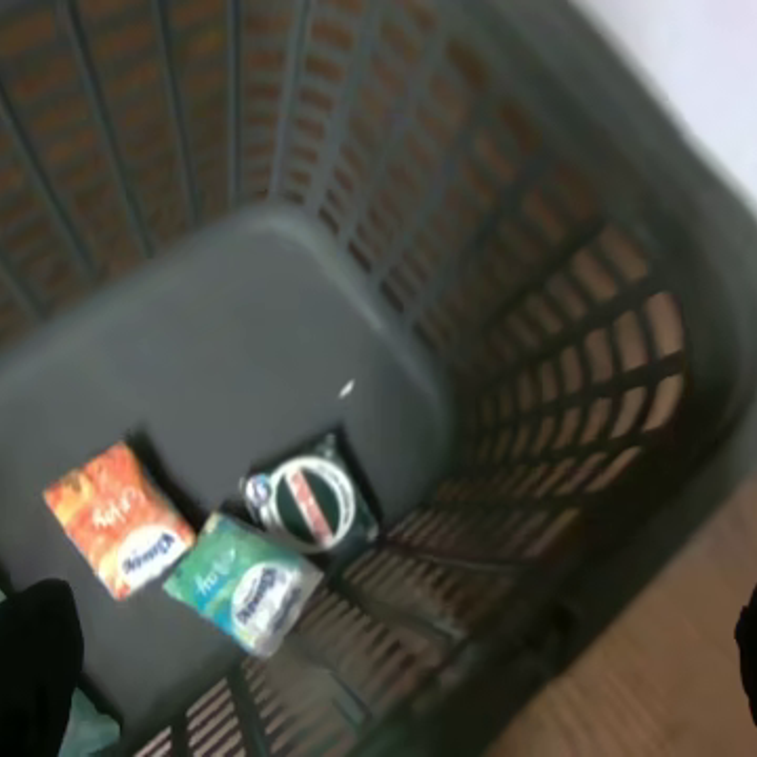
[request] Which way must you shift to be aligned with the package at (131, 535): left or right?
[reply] left
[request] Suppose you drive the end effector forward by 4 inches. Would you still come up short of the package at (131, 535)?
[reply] yes
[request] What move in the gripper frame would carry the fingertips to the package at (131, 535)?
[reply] left by 5.9 inches, then down by 6.6 inches, then forward by 8.9 inches
